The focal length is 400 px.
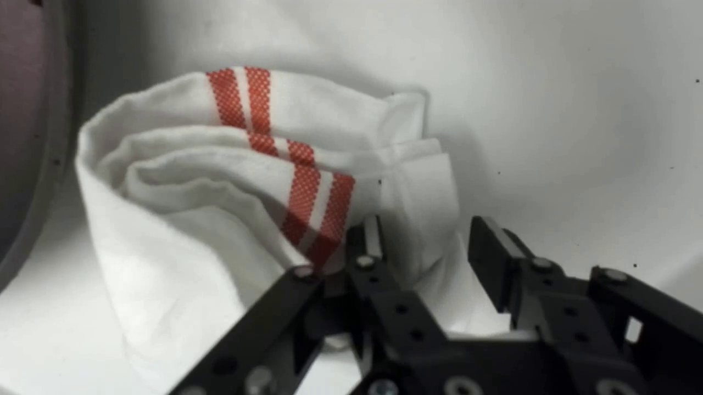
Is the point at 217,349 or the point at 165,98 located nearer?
the point at 217,349

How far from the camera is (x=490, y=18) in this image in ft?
0.53

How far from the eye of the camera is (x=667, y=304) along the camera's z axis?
107mm

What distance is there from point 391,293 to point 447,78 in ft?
0.35

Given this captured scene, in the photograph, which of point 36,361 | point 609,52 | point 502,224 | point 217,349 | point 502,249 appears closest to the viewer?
point 217,349

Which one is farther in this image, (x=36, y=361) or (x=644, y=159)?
(x=36, y=361)

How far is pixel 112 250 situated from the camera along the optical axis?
14.4cm

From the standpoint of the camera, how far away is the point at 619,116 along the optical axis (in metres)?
0.18

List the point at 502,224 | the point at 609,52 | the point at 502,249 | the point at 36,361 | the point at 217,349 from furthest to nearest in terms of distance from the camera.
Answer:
the point at 36,361 → the point at 502,224 → the point at 609,52 → the point at 502,249 → the point at 217,349

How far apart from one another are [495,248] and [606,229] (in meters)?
0.09

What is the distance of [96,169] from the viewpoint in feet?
0.46

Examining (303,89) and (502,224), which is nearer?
(303,89)

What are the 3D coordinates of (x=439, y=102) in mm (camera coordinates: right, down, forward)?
(39, -42, 176)

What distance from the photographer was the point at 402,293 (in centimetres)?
10.4

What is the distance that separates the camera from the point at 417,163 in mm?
167

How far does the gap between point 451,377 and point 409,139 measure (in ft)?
0.38

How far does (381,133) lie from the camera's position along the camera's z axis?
171mm

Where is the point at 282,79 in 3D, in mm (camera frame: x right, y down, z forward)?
(-27, -46, 158)

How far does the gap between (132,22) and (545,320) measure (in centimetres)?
18.2

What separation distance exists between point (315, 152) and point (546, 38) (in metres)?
0.11

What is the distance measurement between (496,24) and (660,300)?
115 millimetres

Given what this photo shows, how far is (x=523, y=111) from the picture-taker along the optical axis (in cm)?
17.7

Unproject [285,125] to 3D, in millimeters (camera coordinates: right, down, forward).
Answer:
(-27, -29, 164)
